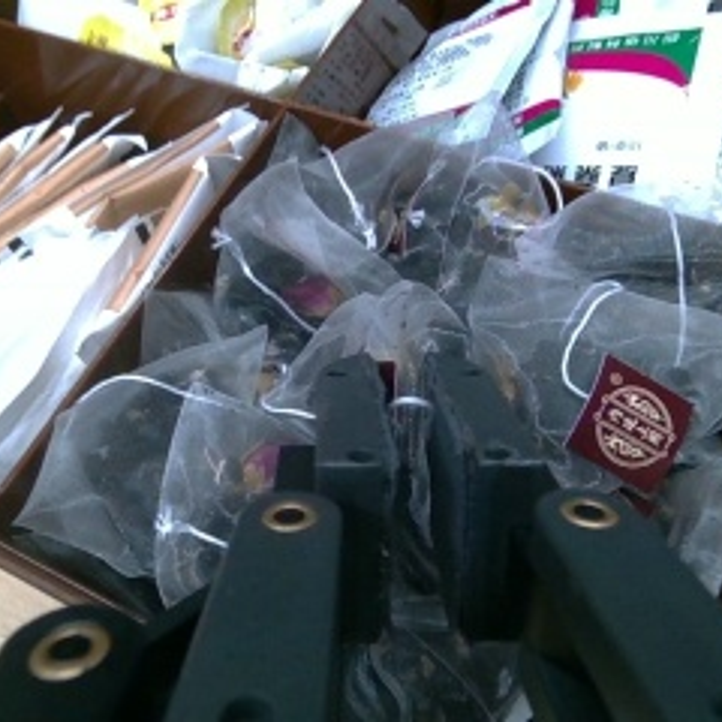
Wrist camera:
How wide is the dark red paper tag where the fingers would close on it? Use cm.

1.9 centimeters

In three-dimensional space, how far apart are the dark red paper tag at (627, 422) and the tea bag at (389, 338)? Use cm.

4.8 centimeters

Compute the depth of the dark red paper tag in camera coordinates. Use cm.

12.2 centimeters

